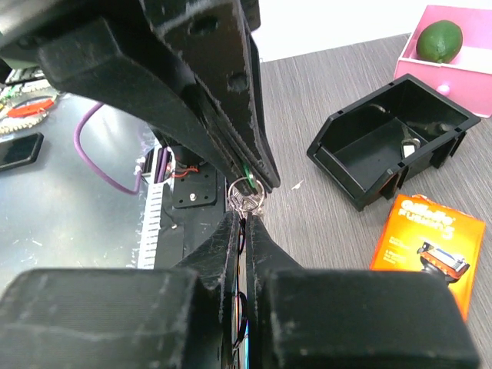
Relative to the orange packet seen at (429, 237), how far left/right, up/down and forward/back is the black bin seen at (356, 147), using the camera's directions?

Left 4.7 centimeters / up 12.0 centimeters / forward 11.2 centimeters.

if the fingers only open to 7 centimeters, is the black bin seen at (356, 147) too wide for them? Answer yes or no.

Yes.

